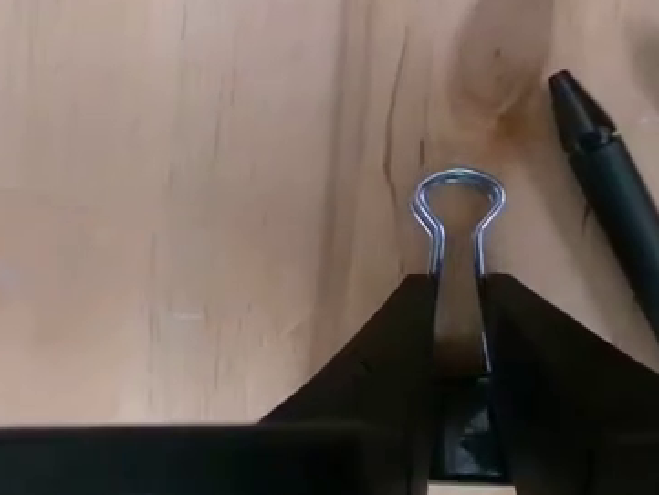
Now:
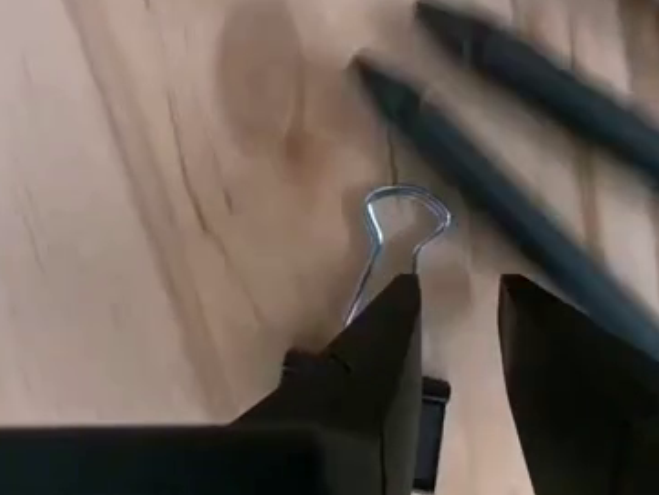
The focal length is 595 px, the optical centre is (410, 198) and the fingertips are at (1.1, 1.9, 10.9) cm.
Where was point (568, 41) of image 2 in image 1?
out of view
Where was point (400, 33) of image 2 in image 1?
[652, 61]
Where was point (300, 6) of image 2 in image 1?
out of view
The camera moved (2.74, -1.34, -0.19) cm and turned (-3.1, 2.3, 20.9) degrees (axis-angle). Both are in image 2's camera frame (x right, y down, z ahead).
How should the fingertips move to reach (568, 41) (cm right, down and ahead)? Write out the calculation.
Same point in image 1: out of view, so can't triangulate
Depth by eye ≈ 10.5 cm
Right of the camera = (x − centre x) × depth ÷ focal length = (568 − 410) × 10.5 ÷ 595 = 2.8 cm
Down from the camera = (y − centre y) × depth ÷ focal length = (41 − 198) × 10.5 ÷ 595 = -2.8 cm
From the fingertips = (right, down, depth) − fingertips = (2.8, -2.8, 10.5) − (1.1, 1.9, 10.9) = (1.7, -4.7, -0.4) cm
Between the fingers? no
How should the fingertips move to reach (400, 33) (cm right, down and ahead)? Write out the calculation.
Same point in image 1: (652, 61)
Lens distortion: small
With the camera's turn undone = (652, 61) rotated by (3.1, -2.3, -20.9) degrees = (559, -44)
Shift in x = 559 − 400 = 159 px
Pixels from centre = 559 − 410 = 149 px
Depth = (focal length × move right − pixels from centre × move ahead) ÷ shift = (595 × 2.74 − 149 × (-0.19)) ÷ 159 = (1630.3 − (-28.31)) ÷ 159 = 1658.61 ÷ 159 = 10.4 cm
Right of the camera = (x − centre x) × depth ÷ focal length = (400 − 410) × 10.4 ÷ 595 = -0.2 cm
Down from the camera = (y − centre y) × depth ÷ focal length = (33 − 198) × 10.4 ÷ 595 = -2.9 cm
From the fingertips = (right, down, depth) − fingertips = (-0.2, -2.9, 10.4) − (1.1, 1.9, 10.9) = (-1.3, -4.8, -0.5) cm
Between the fingers? no
